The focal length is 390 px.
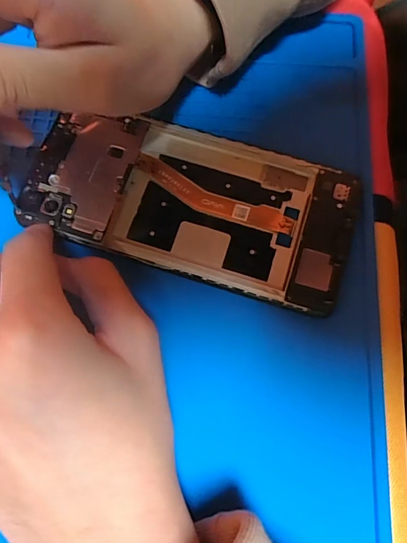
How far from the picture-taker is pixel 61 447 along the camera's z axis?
0.111 meters

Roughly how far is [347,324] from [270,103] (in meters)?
0.119

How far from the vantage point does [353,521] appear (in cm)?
15.3

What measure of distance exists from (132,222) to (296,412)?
0.110 meters

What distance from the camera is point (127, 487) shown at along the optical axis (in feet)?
0.394

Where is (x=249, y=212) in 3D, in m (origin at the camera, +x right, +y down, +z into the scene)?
(0.021, -0.028, 0.183)

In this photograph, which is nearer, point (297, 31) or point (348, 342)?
point (348, 342)

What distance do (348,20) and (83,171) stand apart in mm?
168

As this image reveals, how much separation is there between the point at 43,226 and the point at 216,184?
0.081m

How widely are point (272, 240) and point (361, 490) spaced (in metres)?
0.109

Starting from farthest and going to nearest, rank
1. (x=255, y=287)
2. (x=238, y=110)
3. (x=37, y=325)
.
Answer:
(x=238, y=110) > (x=255, y=287) > (x=37, y=325)

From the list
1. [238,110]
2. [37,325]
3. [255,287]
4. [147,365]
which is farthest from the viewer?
[238,110]

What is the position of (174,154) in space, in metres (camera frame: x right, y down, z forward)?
(-0.014, -0.057, 0.191)

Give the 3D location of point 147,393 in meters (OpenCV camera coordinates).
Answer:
(-0.019, 0.041, 0.131)

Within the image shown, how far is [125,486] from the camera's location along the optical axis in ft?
0.392

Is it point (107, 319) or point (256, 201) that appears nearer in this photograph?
point (107, 319)

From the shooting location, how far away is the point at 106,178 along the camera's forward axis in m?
0.183

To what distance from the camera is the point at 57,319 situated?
0.365 feet

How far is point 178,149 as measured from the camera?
192mm

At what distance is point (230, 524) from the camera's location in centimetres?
12.9

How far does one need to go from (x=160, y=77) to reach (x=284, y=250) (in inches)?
3.50

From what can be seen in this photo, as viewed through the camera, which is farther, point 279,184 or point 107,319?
point 279,184

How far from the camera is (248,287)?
0.560ft
